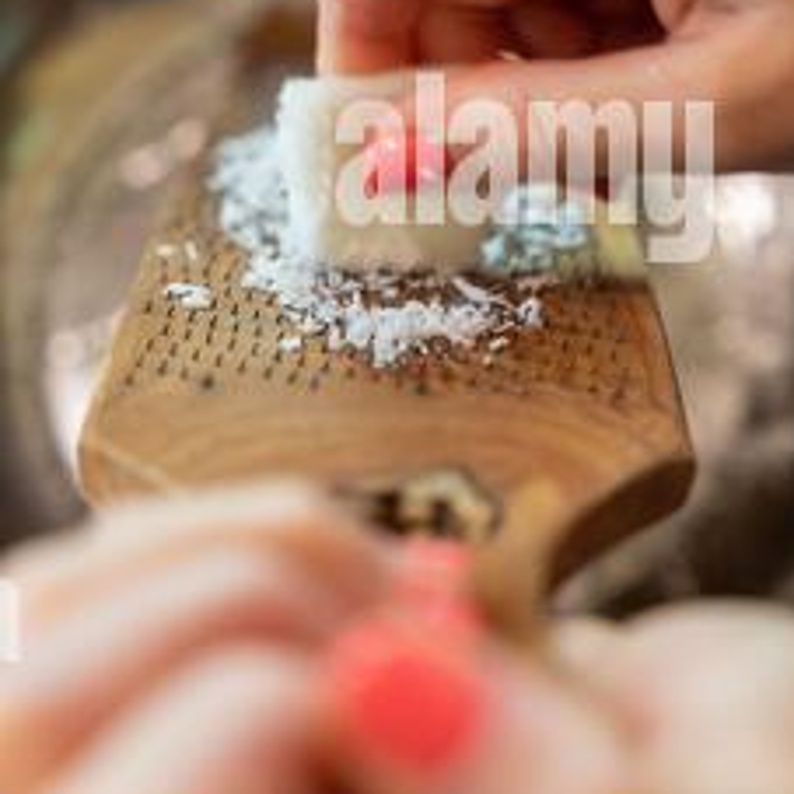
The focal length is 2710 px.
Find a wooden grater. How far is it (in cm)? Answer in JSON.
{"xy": [403, 421], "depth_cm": 42.5}
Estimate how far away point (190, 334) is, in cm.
44.7
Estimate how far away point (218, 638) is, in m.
0.323
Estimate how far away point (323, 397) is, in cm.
43.1
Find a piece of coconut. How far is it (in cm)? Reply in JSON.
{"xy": [358, 190], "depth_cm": 46.2}
